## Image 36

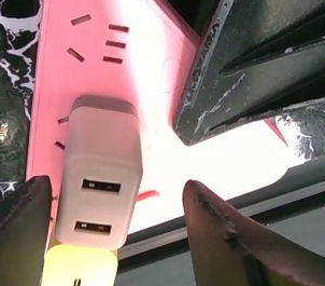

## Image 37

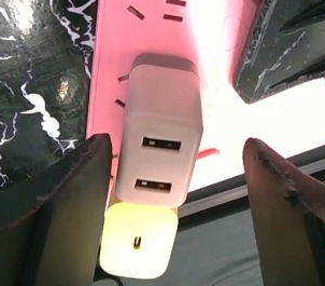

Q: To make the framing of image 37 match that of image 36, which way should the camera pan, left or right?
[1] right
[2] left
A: 1
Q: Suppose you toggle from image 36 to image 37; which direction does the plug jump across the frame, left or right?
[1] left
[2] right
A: 2
